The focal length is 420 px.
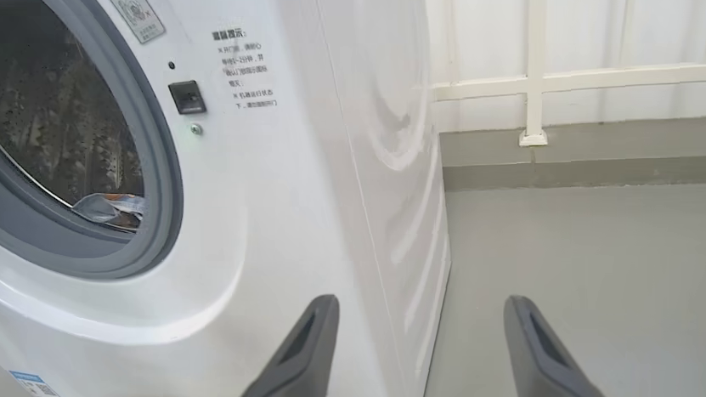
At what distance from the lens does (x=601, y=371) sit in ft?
1.664

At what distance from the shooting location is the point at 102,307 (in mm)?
474

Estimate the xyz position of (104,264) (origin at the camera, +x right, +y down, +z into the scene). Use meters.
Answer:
(-0.246, 0.067, 0.436)

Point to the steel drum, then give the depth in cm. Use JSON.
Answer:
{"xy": [34, 104], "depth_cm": 56.2}

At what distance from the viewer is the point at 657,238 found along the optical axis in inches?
28.24

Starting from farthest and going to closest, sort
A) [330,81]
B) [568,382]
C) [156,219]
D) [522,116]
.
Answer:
[522,116]
[156,219]
[330,81]
[568,382]

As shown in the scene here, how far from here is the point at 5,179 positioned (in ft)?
1.616

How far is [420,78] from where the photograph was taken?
0.525 m

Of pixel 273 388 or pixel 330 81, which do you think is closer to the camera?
pixel 273 388

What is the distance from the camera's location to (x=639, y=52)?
0.884 meters

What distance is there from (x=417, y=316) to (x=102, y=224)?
38.4 centimetres

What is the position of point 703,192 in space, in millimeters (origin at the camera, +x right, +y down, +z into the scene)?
(760, -18, 812)

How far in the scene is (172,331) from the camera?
44.1 cm

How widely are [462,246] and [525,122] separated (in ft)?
1.386

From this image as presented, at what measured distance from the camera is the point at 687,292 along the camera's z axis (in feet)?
1.928

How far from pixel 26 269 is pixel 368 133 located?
40.7 cm

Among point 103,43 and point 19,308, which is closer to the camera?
point 103,43

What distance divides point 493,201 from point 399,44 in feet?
2.056
